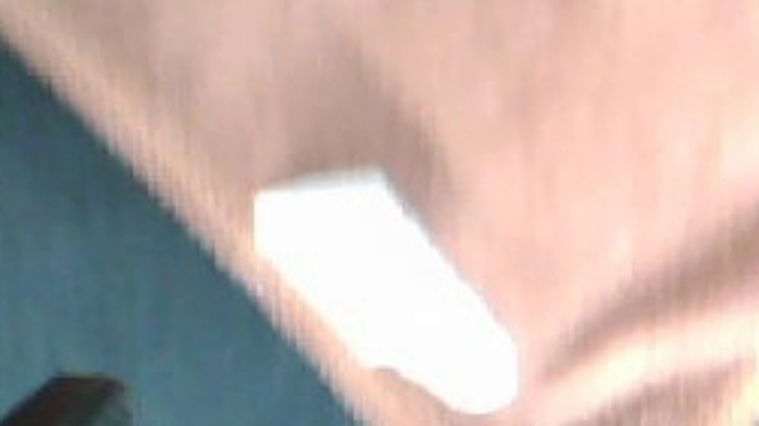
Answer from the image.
1. How wide is the small white tag where the fingers would close on it? A rough figure will do.
The real-world width of the small white tag is close to 2 cm.
